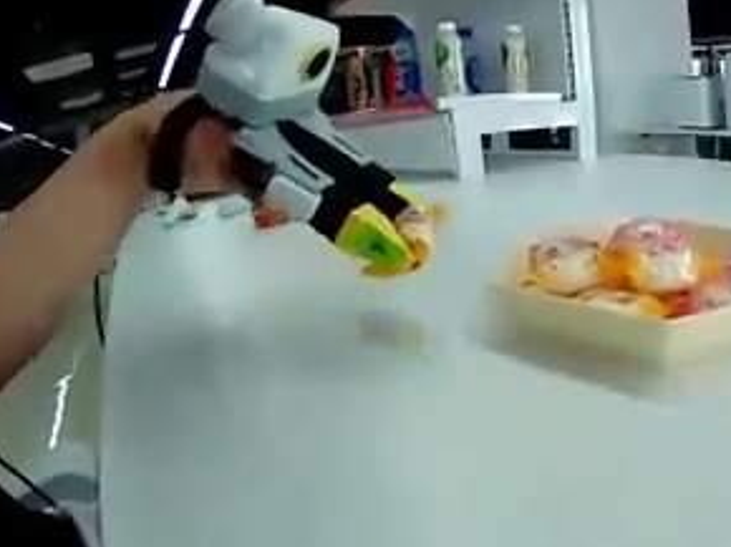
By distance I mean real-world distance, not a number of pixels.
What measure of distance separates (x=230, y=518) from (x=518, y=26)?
120.9 cm

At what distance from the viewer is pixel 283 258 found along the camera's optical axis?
0.60 m

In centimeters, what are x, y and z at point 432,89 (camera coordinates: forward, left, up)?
(126.1, -14.9, 45.8)

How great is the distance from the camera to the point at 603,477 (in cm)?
16.6

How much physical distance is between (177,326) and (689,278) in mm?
386

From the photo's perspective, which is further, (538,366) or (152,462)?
(538,366)

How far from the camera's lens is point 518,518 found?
0.521 feet

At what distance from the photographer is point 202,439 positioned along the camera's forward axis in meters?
0.25

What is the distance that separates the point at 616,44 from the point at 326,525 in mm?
2974

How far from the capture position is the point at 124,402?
30.6 cm

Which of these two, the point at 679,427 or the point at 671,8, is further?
the point at 671,8

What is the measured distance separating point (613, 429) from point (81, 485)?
0.41 metres

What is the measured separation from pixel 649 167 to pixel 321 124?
836 mm

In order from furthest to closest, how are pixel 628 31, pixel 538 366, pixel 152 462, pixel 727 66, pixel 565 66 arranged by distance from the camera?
pixel 628 31
pixel 727 66
pixel 565 66
pixel 538 366
pixel 152 462

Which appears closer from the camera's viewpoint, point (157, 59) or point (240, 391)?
point (240, 391)

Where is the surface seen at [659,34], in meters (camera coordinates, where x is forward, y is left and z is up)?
(2.621, -1.667, 1.511)

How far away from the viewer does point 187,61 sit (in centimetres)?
576.7

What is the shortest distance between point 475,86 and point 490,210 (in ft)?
2.33

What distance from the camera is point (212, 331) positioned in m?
0.41

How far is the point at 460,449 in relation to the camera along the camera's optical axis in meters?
0.20

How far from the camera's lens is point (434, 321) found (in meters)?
0.34

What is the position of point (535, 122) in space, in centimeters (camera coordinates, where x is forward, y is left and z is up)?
(107.5, -35.4, 33.4)

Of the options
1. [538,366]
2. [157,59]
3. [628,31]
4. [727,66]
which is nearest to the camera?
[538,366]
